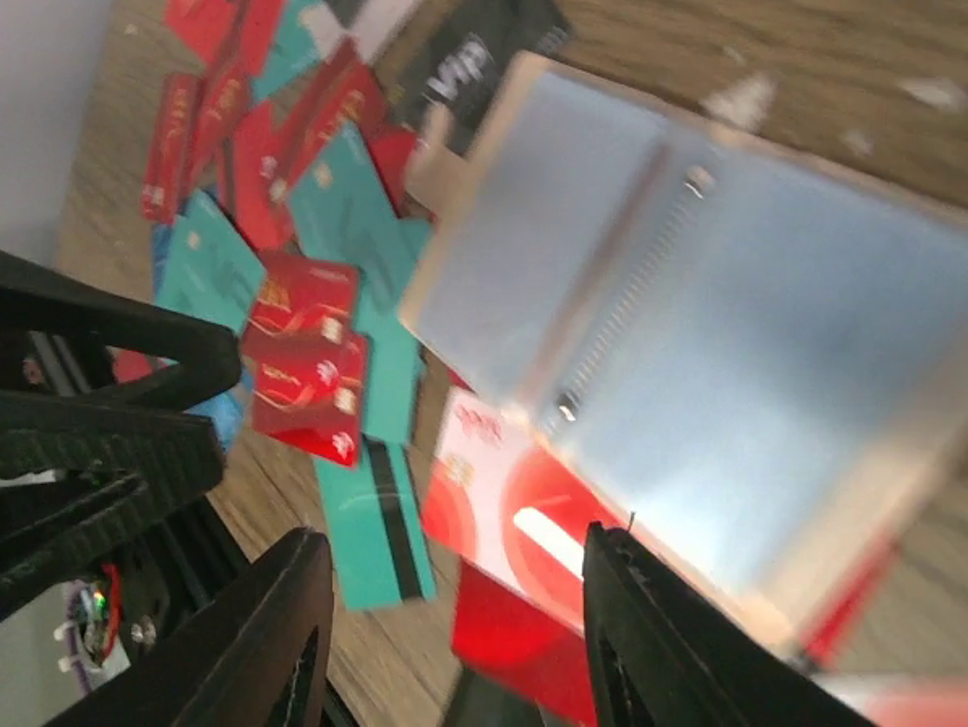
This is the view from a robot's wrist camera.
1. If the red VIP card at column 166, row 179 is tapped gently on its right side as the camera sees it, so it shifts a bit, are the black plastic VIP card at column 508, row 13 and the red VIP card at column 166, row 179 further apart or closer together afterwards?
further apart
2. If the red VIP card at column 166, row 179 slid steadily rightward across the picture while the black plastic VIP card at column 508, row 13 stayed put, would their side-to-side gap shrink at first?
yes
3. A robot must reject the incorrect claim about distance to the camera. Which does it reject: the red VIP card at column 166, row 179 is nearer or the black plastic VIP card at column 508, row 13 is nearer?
the red VIP card is nearer
